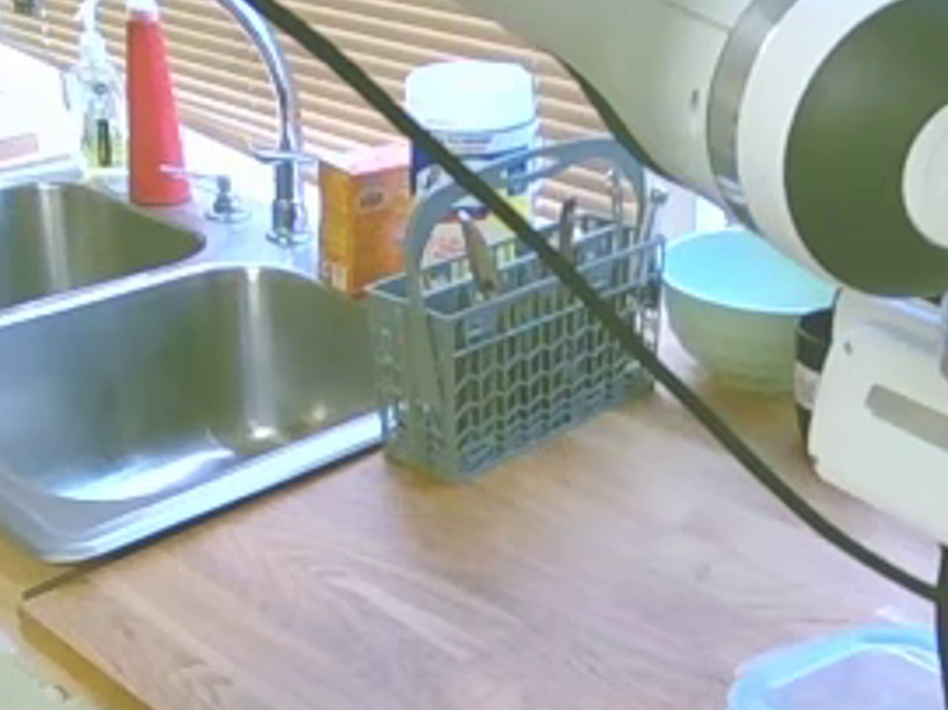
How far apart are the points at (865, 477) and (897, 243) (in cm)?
19.4
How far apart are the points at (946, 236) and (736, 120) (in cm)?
6.7
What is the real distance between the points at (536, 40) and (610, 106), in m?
0.04
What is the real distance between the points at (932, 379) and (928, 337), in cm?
1.6
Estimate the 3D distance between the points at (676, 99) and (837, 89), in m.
0.08
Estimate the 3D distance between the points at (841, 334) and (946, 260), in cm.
16.5
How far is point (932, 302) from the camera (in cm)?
50.6
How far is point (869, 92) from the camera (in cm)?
34.4
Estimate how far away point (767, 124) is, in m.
0.36
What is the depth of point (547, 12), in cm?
42.3
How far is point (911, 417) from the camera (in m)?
0.52
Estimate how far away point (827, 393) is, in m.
0.55
